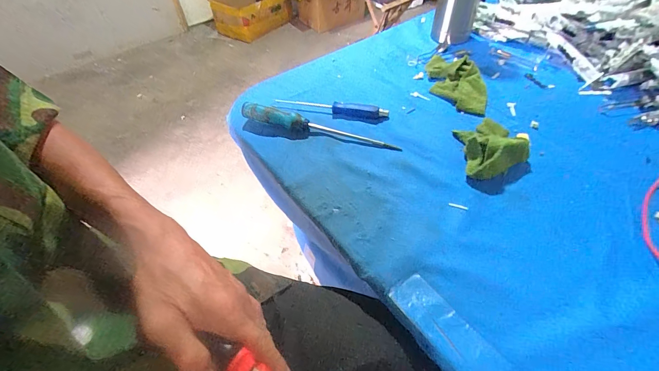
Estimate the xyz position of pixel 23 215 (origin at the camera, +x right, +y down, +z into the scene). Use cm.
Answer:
(-23.5, 2.3, 24.6)

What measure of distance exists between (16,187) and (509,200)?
1.623 ft

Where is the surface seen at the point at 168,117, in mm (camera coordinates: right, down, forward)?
(-768, -322, 1524)

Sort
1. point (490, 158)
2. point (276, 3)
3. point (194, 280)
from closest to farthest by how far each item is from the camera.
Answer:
1. point (194, 280)
2. point (490, 158)
3. point (276, 3)

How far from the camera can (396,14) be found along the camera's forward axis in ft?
5.492

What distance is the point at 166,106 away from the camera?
1.575m

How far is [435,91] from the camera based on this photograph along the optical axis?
21.68 inches

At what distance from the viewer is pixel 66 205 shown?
0.991 feet

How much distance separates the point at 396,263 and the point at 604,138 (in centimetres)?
37.6

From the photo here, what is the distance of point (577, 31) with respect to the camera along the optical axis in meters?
0.588

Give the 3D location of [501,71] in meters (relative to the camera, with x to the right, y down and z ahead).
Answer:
(0.316, -0.210, 0.589)

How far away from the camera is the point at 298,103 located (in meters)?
0.530

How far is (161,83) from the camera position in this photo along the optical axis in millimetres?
1712

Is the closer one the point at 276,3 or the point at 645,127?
the point at 645,127

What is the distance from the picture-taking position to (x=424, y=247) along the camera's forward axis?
1.194 feet

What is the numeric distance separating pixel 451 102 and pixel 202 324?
479 millimetres

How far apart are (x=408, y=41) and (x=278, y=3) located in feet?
5.539

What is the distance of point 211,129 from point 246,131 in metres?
1.087

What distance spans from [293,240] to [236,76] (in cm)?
103.7

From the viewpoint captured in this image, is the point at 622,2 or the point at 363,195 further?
the point at 622,2

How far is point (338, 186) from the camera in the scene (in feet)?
1.394

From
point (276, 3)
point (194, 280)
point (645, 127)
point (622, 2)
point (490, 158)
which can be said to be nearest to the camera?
point (194, 280)

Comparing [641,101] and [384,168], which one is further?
[641,101]
